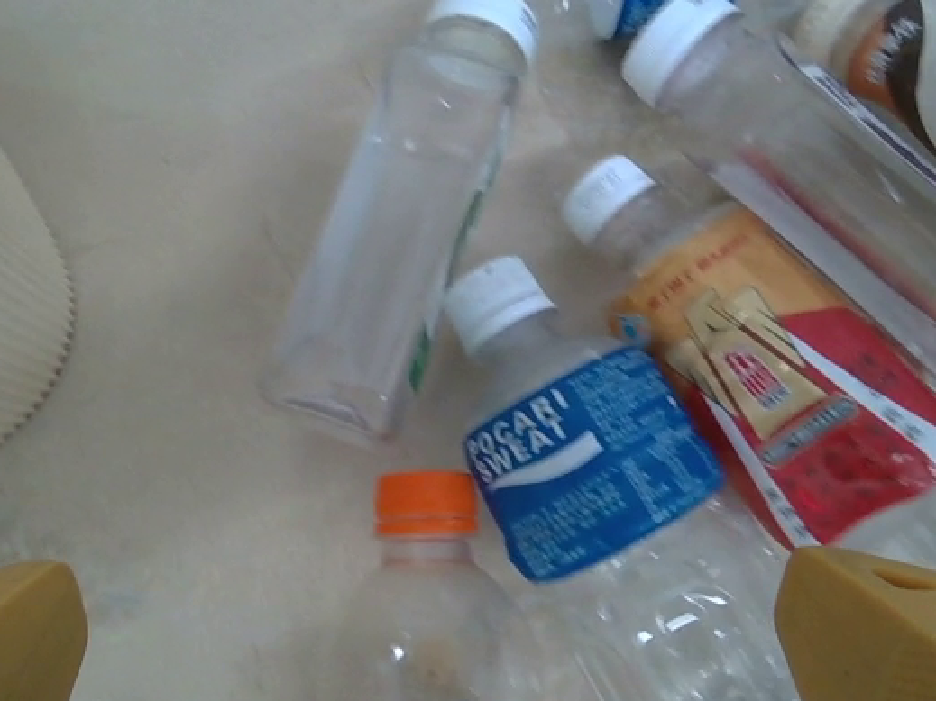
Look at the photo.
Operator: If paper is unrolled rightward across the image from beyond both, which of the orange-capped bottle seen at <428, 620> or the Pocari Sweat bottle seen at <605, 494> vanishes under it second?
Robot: the Pocari Sweat bottle
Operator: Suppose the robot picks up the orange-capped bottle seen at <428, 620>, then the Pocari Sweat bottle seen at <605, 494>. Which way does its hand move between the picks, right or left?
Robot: right
